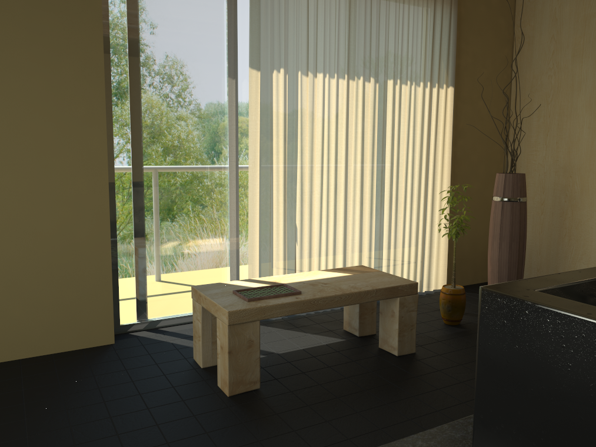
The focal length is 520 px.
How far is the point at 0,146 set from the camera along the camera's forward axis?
2635 millimetres

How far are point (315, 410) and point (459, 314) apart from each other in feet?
4.81

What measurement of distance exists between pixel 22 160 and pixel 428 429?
7.66 feet

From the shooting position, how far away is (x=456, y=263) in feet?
14.2

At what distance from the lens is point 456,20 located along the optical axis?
398cm

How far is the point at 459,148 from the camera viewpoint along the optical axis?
4.20 metres

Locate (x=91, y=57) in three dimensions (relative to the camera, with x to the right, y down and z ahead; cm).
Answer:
(-111, -89, 279)

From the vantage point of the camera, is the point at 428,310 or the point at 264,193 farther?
the point at 428,310

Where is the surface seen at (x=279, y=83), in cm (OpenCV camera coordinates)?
(-12, -89, 331)

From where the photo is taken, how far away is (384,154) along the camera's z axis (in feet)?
12.4

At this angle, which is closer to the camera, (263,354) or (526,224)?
(263,354)

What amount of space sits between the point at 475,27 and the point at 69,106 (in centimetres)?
311

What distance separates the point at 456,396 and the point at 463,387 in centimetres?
11

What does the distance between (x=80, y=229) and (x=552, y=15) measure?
377cm

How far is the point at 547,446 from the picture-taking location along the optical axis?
123 cm

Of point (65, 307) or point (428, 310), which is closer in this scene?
point (65, 307)

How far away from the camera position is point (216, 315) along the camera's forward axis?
8.02 feet

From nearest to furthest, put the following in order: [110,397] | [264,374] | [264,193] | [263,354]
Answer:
[110,397]
[264,374]
[263,354]
[264,193]

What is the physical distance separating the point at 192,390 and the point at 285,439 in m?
0.61

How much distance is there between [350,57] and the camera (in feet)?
11.6

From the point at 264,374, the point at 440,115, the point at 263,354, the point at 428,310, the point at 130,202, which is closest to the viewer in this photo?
the point at 264,374

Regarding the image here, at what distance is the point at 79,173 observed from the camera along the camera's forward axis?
2.83 meters

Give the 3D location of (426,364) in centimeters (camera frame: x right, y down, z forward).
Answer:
(68, 74, 275)
